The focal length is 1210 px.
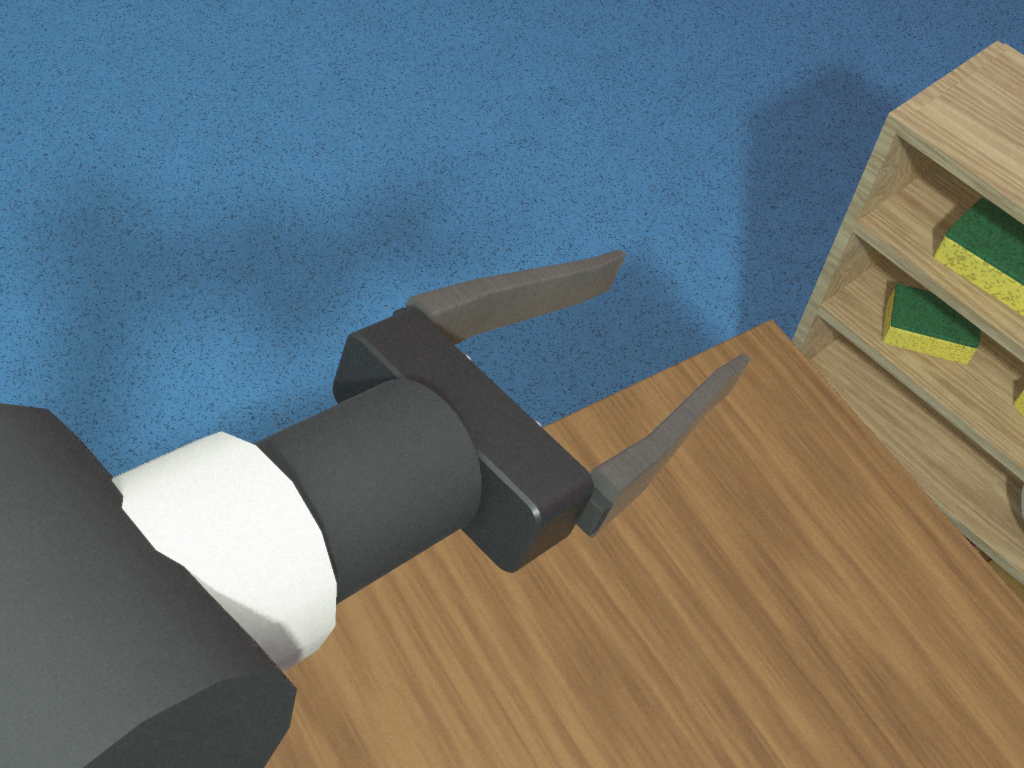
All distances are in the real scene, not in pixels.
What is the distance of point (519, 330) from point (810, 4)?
101.4 cm

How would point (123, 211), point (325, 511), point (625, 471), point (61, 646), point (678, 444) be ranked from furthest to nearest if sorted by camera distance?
point (123, 211), point (678, 444), point (625, 471), point (325, 511), point (61, 646)

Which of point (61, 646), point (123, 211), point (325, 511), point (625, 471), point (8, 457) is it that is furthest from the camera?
point (123, 211)

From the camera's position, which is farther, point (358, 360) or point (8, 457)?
point (358, 360)

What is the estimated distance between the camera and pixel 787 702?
2.426 feet

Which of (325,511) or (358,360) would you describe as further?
(358,360)

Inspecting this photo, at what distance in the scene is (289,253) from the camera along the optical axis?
1.898 m

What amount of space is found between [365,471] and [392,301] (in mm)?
1529

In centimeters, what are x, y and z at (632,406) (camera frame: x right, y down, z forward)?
(8.6, 1.6, 85.9)

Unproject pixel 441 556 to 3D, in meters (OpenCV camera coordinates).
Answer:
(-0.046, 0.112, 0.781)

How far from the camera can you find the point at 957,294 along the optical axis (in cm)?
119.4

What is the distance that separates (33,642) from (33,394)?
1571 millimetres

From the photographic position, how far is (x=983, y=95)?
1.161 metres

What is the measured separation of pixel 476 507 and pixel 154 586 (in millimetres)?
123

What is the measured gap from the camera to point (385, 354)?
391 mm

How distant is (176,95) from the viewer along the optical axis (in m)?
2.086

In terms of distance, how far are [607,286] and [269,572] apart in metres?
0.231

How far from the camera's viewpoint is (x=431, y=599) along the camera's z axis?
2.502 feet

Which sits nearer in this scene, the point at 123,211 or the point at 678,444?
the point at 678,444

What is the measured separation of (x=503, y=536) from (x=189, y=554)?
0.113 m

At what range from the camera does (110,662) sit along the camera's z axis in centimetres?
25.4

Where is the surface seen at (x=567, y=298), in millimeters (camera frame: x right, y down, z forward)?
(22, -34, 477)

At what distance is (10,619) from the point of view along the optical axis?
0.844ft
